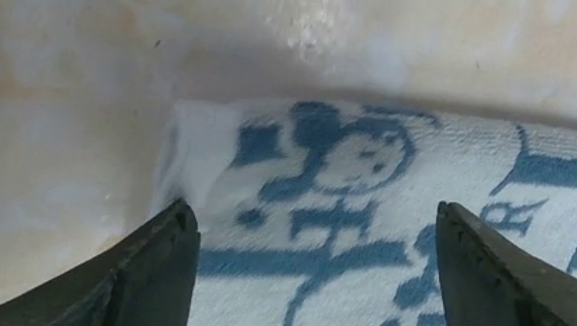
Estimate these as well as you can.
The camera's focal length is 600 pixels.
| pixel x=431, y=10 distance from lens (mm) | 158 |
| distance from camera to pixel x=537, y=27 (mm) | 172 |
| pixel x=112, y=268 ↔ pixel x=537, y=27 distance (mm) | 136 |
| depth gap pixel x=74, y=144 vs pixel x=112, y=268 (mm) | 42 |
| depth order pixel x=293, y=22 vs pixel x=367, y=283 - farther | pixel x=367, y=283 |
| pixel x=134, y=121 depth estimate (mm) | 145 |
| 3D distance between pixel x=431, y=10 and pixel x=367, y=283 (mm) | 83 |
